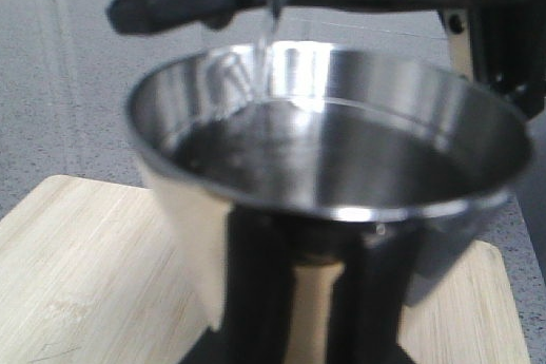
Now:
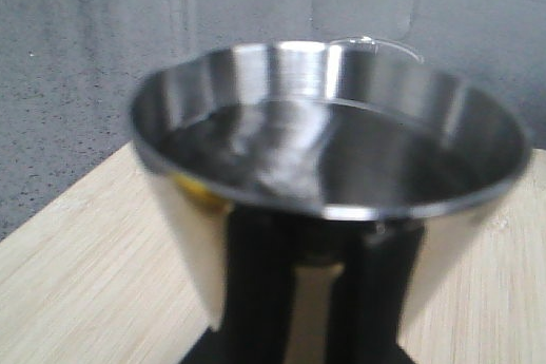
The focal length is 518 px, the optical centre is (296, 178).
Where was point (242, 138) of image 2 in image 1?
moved
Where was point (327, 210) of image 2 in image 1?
moved
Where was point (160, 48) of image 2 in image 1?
[8, 127]
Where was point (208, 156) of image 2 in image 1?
moved
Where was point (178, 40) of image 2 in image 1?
[30, 116]
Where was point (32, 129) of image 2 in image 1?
out of view
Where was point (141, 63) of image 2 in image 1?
out of view
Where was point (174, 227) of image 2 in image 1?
moved
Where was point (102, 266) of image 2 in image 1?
out of view
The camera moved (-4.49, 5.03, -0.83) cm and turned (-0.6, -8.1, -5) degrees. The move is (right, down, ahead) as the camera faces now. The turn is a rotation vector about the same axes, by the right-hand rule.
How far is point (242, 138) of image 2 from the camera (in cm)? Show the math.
In image 1: it moved, so can't triangulate
Depth by eye ≈ 8.8 cm
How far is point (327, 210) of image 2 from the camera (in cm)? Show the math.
In image 1: it moved, so can't triangulate
Depth by eye ≈ 4.8 cm
